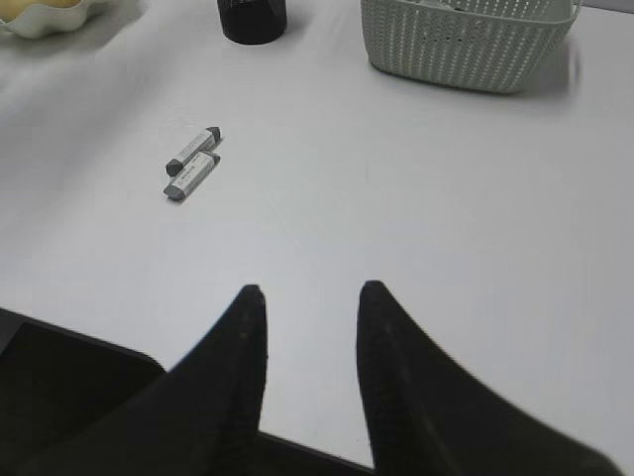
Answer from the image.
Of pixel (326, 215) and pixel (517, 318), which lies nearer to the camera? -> Pixel (517, 318).
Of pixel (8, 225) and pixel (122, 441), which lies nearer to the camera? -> Pixel (122, 441).
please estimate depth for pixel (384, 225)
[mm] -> 386 mm.
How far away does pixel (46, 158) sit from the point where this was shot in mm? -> 428 mm.
